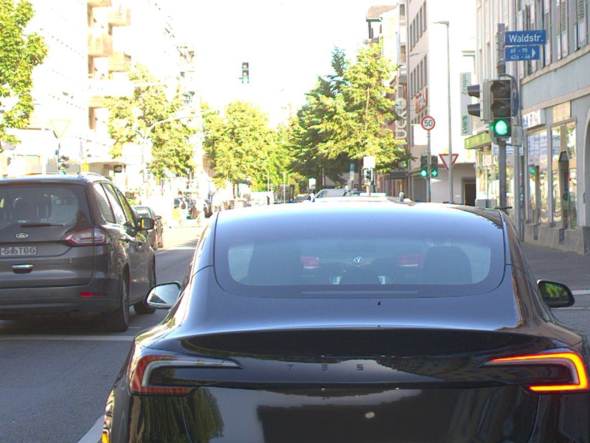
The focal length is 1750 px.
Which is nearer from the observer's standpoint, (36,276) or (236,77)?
(36,276)

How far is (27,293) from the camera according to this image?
17730 mm

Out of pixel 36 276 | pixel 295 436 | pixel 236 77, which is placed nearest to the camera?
pixel 295 436

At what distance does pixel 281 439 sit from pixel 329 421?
304 millimetres

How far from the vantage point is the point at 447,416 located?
5.60 metres

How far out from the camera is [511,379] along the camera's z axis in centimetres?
566

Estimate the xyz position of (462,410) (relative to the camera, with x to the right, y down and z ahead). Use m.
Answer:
(0.53, 0.60, 5.55)

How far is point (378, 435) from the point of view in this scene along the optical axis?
220 inches

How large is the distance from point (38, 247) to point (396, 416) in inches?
495

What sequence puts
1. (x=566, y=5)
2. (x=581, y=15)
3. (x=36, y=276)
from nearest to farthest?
1. (x=36, y=276)
2. (x=581, y=15)
3. (x=566, y=5)

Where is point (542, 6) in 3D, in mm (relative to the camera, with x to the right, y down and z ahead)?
(7300, -6293, 51467)

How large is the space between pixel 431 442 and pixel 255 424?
0.56 m

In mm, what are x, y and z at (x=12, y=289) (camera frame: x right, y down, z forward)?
(-2844, 675, 17761)

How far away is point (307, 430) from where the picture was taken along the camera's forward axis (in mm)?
5573

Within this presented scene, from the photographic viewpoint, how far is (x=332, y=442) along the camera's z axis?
218 inches

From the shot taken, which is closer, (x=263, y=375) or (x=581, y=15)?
(x=263, y=375)

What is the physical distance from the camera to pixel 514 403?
5.53 meters

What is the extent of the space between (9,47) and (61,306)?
2758cm

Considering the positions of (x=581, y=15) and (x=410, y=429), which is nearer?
(x=410, y=429)

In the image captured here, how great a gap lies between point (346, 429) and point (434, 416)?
11.3 inches

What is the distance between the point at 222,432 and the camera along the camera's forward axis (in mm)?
5576

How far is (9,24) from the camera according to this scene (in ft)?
146

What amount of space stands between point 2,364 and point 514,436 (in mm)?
10681
